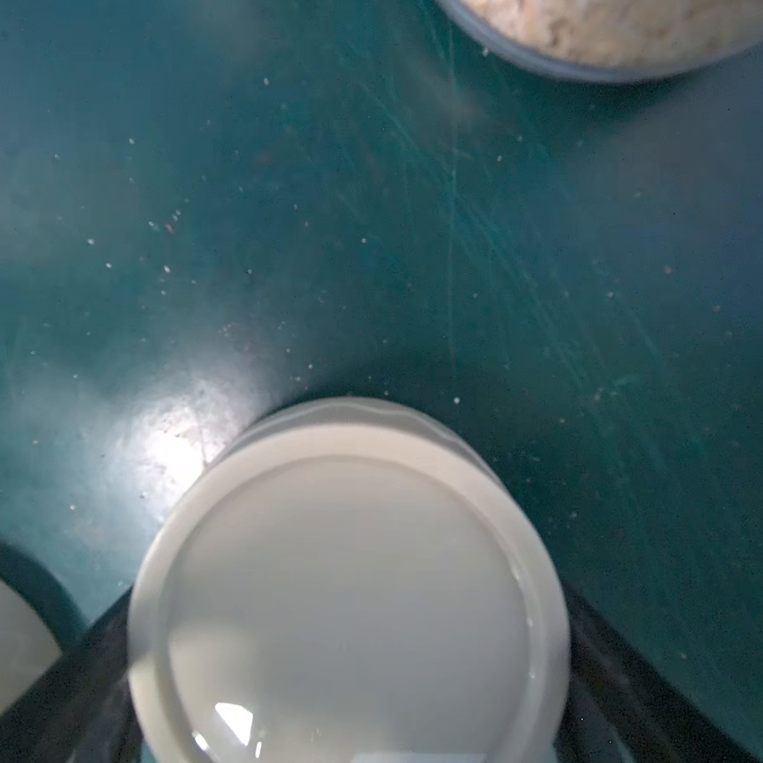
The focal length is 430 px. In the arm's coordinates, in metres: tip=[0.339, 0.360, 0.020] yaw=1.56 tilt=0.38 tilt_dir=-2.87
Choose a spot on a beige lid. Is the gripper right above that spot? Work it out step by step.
Beige lid: pixel (350, 588)
Where the gripper would land: (338, 600)
Offset right in the picture ≈ 0.004 m
Offset up in the picture ≈ 0.016 m
Picture right, in the arm's axes = (cos(yaw), sin(yaw)) = (cos(1.56), sin(1.56)) = (0.011, 1.000)
Picture up, in the arm's axes = (-sin(yaw), cos(yaw)) = (-1.000, 0.011)
Move = offset right × picture right + offset up × picture up = 0.004 × (0.011, 1.000) + 0.016 × (-1.000, 0.011) = (-0.016, 0.004) m
New position = tip + move = (0.339, 0.360) + (-0.016, 0.004) = (0.323, 0.364) m
Distance to move = √((-0.016)² + 0.004²) = 0.016 m
Lined up (within 0.02 m)? 0.016 < 0.02, so yes
